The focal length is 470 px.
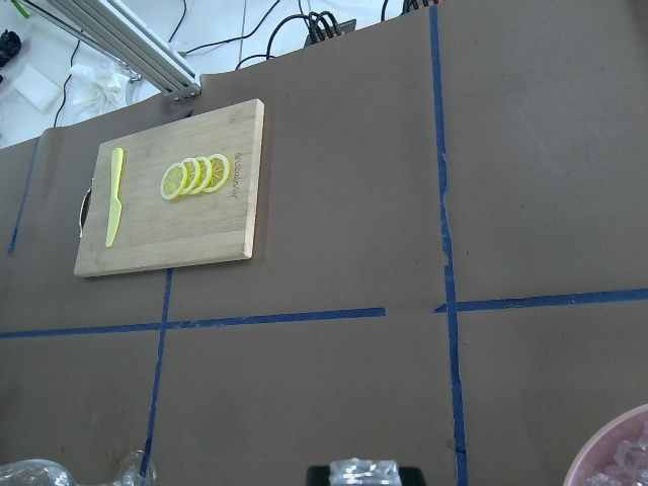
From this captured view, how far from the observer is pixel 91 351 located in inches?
27.52

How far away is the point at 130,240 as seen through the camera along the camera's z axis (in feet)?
2.333

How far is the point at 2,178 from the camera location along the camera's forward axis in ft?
3.159

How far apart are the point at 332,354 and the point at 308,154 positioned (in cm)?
26.9

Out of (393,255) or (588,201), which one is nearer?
(588,201)

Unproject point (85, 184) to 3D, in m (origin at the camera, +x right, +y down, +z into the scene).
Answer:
(-0.425, -0.101, 0.829)

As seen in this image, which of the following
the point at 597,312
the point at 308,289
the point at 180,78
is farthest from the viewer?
the point at 180,78

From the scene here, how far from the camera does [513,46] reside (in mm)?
549

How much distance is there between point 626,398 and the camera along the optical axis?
402 millimetres

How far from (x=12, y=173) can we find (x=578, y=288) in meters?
1.029

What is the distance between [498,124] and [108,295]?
0.601 metres

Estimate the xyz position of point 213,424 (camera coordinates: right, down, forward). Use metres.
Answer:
(-0.137, 0.224, 0.571)

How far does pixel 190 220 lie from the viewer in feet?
2.195

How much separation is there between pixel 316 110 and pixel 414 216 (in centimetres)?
22.1

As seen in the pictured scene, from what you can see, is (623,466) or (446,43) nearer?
(623,466)

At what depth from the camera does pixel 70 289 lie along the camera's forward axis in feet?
2.508

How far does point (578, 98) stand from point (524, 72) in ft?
0.225

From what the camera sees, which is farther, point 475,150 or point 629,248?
point 475,150

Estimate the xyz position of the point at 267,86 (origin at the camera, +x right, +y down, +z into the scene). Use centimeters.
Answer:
(-8.6, -23.4, 70.6)

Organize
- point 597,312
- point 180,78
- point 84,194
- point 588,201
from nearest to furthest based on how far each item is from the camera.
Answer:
point 597,312, point 588,201, point 180,78, point 84,194

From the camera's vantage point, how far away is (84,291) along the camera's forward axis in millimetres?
747

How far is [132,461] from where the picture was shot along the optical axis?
0.607 m

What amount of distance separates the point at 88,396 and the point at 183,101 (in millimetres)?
477
